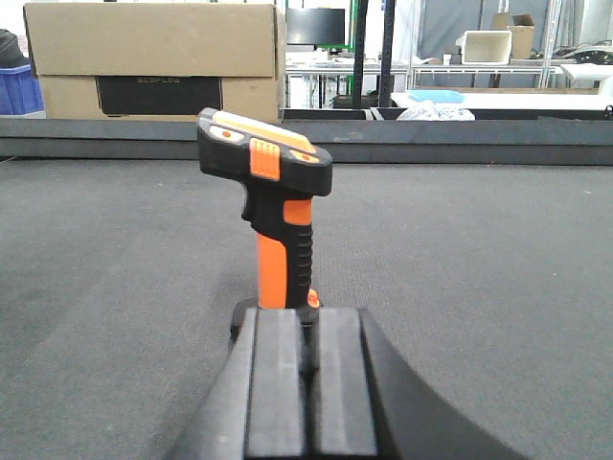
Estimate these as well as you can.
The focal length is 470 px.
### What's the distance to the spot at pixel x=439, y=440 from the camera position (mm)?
71 mm.

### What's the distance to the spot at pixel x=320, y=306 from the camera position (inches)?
16.7 in.

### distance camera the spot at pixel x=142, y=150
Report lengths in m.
0.999 m.

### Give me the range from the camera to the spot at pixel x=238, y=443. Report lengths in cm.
7.5 cm.

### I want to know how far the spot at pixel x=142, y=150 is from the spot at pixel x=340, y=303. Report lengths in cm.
69.6 cm.

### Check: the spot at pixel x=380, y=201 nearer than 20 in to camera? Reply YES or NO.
NO.

